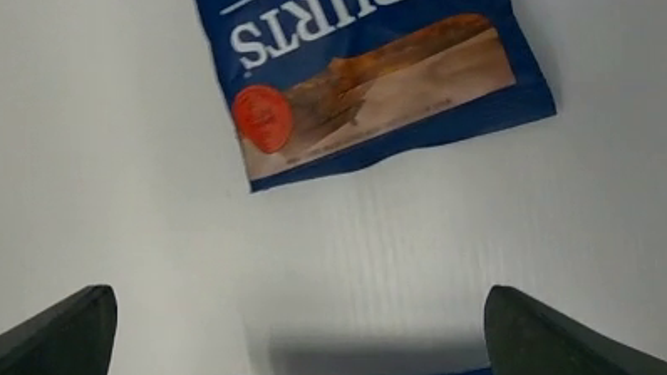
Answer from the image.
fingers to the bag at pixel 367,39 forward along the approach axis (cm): 13.7
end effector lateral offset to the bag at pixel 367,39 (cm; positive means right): 2.7
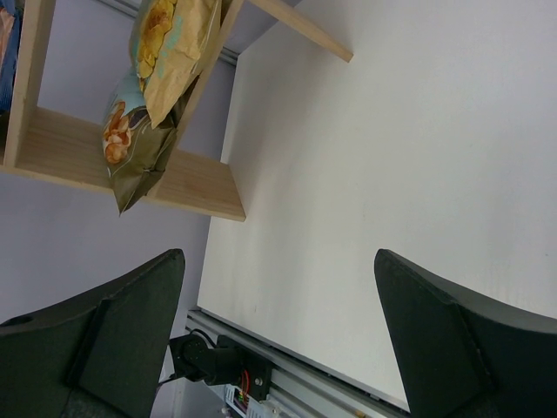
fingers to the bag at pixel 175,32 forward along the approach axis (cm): 39.8
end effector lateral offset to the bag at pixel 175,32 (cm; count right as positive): -14.0
